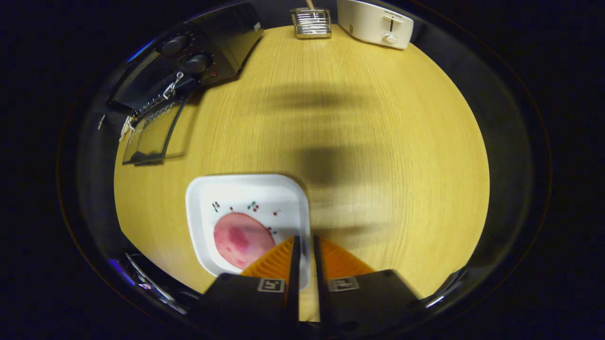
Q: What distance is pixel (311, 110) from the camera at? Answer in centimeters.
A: 18.3cm
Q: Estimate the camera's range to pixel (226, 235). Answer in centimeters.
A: 16.6cm
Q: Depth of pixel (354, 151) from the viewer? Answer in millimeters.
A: 175mm
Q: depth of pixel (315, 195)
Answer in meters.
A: 0.175m
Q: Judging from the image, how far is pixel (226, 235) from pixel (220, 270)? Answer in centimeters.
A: 8.2cm
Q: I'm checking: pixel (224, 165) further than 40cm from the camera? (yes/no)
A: No
